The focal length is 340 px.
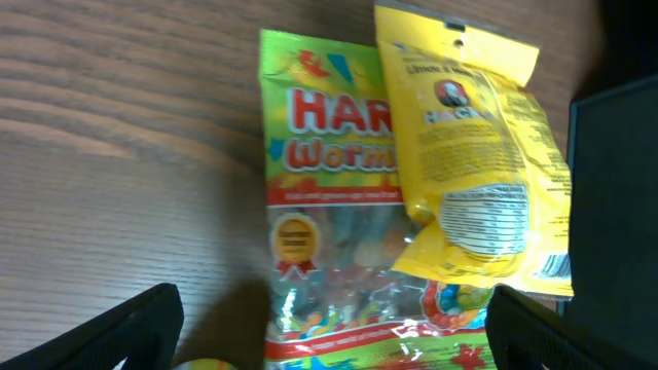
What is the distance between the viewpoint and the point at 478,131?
0.152m

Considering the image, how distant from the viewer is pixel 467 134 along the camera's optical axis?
151 millimetres

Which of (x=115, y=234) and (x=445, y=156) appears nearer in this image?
(x=445, y=156)

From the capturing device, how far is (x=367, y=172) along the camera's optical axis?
17.2 centimetres

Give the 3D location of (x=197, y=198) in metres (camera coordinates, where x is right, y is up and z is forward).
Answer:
(-0.073, -0.007, 0.180)

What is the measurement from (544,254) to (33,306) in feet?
0.807

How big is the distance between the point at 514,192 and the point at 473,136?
0.030 metres

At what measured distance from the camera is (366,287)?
0.175 meters

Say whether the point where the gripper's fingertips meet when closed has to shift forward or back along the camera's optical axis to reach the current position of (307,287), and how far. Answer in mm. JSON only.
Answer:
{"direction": "forward", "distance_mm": 69}

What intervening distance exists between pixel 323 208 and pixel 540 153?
4.26 inches

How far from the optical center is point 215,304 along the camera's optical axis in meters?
0.179

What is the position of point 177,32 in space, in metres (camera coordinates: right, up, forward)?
(-0.085, 0.084, 0.182)

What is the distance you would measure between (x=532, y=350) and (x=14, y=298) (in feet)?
0.715

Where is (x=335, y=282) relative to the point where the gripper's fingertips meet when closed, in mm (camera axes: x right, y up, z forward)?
(2, -15, 74)

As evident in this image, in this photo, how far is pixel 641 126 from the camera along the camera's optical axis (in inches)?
7.27

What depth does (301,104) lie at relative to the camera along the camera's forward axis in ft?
0.566

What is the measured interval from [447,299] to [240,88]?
16.5cm

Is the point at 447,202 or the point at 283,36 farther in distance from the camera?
the point at 283,36

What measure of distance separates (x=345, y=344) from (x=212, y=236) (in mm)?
91

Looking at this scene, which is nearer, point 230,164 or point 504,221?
point 504,221

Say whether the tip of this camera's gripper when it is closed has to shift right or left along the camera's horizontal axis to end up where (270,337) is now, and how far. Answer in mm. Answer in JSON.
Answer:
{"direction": "left", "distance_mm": 30}

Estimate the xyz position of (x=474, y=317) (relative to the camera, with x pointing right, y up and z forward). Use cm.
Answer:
(7.9, -7.3, 18.4)

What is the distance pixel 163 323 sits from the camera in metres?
0.087

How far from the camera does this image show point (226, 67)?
186mm

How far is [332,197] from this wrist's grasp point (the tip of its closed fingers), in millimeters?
78
